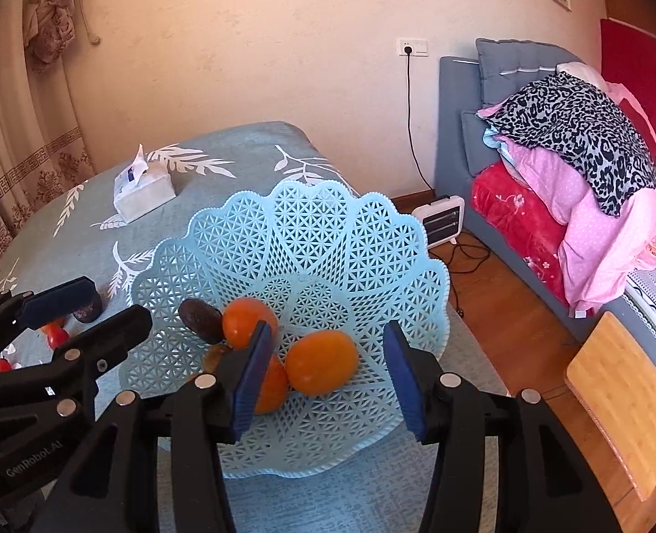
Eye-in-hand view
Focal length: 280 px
Prompt: does the camera sit more than 170 cm from pixel x=118, y=120
Reply YES or NO.
Response: NO

Prompt: does the camera sit more than 9 cm from pixel x=197, y=324
Reply YES or NO.
Response: YES

Prompt: does the camera sit more than 60 cm from pixel x=503, y=113
Reply YES or NO.
Response: YES

Prompt: does the camera sit more than 25 cm from pixel x=288, y=131
Reply YES or NO.
Response: YES

